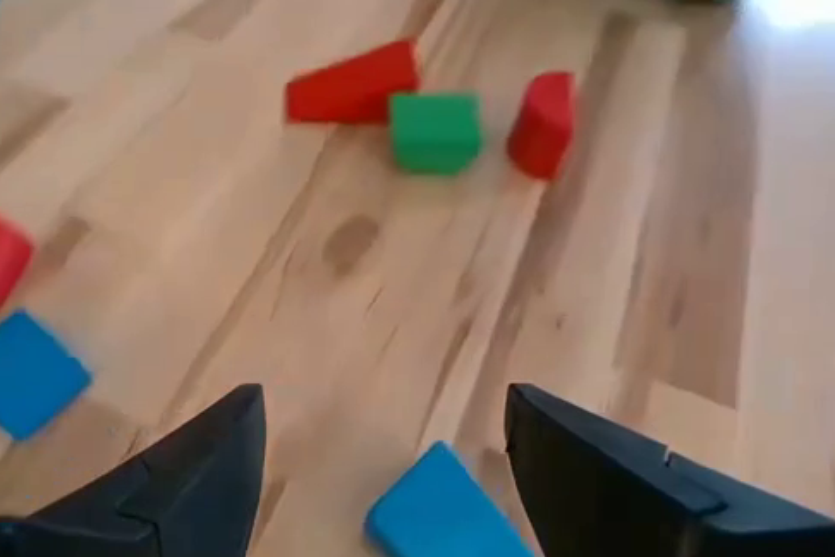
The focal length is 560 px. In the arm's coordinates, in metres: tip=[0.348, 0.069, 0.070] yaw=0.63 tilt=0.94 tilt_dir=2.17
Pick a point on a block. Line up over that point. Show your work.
Block: at (456, 526)
Where the gripper would land: (364, 510)
Offset right in the picture ~ 0.026 m
Offset up in the picture ~ -0.009 m
Picture right, in the arm's axes = (cos(yaw), sin(yaw)) = (cos(0.63), sin(0.63)) = (0.808, 0.589)
Picture up, in the arm's axes = (-sin(yaw), cos(yaw)) = (-0.589, 0.808)
Move = offset right * picture right + offset up * picture up = 0.026 * (0.808, 0.589) + (-0.009) * (-0.589, 0.808) = (0.026, 0.008) m
Target = tip + move = (0.348, 0.069) + (0.026, 0.008) = (0.374, 0.077) m
Length of the move = sqrt(0.026**2 + 0.008**2) = 0.027 m
Lined up before the move (within 0.02 m)? 0.027 >= 0.02, so no
